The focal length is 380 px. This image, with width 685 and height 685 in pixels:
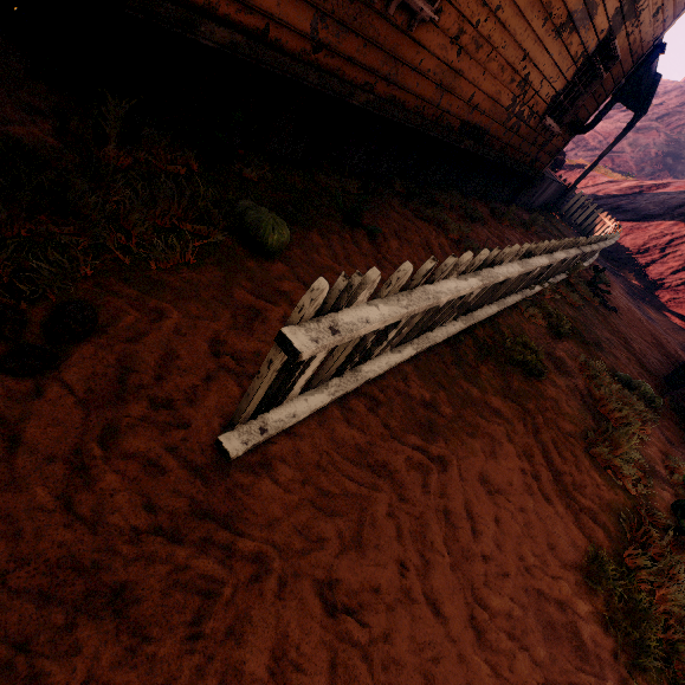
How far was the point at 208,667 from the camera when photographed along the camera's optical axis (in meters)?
1.27

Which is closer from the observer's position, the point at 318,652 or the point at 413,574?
the point at 318,652

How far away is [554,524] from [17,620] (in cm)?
287

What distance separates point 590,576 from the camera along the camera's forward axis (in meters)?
2.35

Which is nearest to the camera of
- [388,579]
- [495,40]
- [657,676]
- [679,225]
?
[388,579]

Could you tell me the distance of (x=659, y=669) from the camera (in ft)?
7.02

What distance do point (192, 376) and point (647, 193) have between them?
2272 cm

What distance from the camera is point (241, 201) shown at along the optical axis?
3058mm

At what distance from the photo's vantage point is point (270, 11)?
118 inches

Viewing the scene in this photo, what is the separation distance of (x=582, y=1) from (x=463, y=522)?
23.5ft

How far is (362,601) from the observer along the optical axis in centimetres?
166

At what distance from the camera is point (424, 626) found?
170 centimetres

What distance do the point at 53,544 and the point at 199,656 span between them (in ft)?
2.05

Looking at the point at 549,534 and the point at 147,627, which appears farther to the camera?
the point at 549,534

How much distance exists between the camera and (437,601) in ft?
5.95

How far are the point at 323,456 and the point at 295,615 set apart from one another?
0.74m

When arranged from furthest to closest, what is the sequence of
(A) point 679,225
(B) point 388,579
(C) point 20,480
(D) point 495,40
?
(A) point 679,225
(D) point 495,40
(B) point 388,579
(C) point 20,480

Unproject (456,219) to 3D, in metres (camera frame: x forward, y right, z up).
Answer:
(6.56, 1.97, 2.12)

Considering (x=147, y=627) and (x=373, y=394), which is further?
(x=373, y=394)

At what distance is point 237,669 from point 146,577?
0.45 m

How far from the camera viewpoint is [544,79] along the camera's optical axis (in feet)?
20.9

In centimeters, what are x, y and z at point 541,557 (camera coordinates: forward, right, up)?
(234, 127, -137)

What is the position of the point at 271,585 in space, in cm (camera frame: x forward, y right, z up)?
(151, -28, -98)
